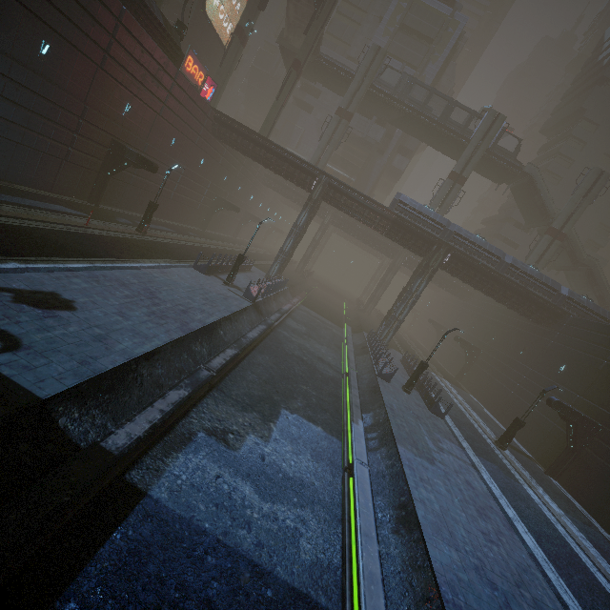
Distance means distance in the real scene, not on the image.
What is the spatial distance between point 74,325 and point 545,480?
2757cm

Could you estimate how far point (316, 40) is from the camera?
34812 millimetres

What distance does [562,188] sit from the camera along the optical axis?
164 ft

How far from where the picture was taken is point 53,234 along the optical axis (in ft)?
46.4

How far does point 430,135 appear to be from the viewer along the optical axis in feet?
137

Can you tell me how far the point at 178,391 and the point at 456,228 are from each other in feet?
93.7

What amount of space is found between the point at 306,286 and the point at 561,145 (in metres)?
47.3

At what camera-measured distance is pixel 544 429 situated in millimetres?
24641

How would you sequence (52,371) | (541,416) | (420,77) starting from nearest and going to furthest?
(52,371) → (541,416) → (420,77)

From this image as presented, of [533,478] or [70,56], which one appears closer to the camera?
[70,56]

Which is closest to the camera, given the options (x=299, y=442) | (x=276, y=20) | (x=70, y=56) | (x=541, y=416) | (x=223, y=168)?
(x=299, y=442)

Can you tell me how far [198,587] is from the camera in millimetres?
5848

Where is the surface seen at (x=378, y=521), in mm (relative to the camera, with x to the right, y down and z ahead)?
(2365, 6943, 9766)

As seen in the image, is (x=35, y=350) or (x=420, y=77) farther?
(x=420, y=77)

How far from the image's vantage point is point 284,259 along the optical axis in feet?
105

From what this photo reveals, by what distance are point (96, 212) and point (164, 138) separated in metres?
9.63

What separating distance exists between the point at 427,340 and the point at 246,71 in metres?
66.4

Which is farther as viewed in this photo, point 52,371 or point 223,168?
point 223,168

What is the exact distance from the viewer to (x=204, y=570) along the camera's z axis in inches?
242

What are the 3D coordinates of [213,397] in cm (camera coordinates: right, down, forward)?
(-342, 345, 1133)

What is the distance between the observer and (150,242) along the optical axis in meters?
21.6

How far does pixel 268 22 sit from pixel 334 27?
1808 centimetres

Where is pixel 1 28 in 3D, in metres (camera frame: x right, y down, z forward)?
(-13.78, -12.57, 13.84)
